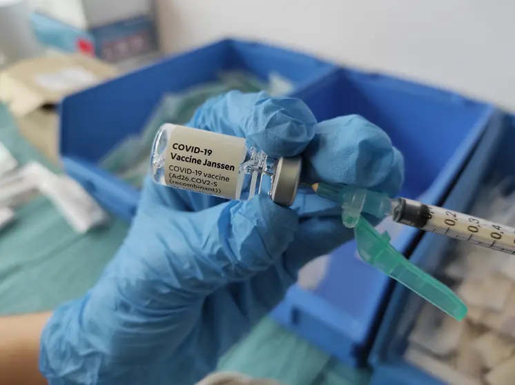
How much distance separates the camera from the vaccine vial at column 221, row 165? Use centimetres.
Around 18.0 centimetres.

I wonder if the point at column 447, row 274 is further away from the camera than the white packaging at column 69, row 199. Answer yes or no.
No.

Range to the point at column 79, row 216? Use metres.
Around 0.295 metres.

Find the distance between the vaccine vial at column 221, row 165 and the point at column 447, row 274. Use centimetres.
Around 10.8 centimetres.

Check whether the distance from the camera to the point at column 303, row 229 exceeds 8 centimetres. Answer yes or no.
Yes.

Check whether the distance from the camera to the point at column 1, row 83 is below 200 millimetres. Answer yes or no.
No.

